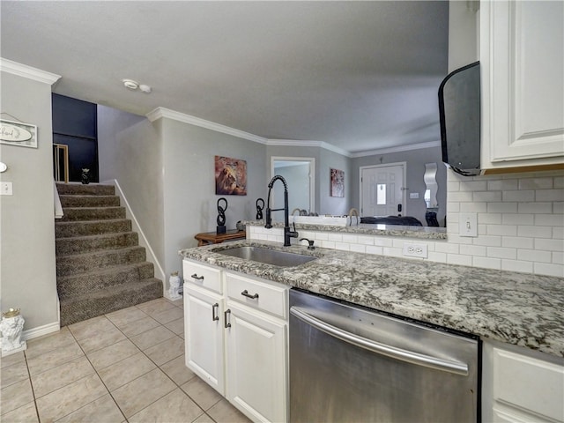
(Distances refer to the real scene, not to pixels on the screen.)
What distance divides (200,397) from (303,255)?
110 centimetres

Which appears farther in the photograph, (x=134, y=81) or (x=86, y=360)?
(x=134, y=81)

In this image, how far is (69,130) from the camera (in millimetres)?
4930

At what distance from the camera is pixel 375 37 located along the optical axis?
1730 mm

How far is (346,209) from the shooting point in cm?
599

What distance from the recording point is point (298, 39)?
174cm

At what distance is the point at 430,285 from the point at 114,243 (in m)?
3.78

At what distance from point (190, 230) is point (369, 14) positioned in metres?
2.99

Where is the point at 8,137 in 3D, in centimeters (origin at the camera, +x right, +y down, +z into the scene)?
(-227, -61, 200)

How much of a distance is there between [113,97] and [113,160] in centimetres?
195

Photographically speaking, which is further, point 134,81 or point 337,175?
point 337,175

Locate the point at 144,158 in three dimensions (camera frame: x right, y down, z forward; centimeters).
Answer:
(-195, -75, 339)

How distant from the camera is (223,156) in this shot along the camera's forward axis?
3.76 m

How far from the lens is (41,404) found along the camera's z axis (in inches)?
57.1

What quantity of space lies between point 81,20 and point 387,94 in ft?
8.96

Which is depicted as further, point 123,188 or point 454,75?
point 123,188

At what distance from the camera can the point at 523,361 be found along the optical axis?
616mm

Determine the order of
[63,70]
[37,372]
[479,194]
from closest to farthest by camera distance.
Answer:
[479,194]
[37,372]
[63,70]

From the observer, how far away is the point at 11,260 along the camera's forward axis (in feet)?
6.73

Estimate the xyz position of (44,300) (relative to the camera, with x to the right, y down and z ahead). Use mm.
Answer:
(-2192, 817, 2219)

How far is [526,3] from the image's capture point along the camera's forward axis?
2.55 feet

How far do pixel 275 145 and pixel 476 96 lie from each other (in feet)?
12.9

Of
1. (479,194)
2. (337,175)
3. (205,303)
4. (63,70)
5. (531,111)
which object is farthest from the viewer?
(337,175)
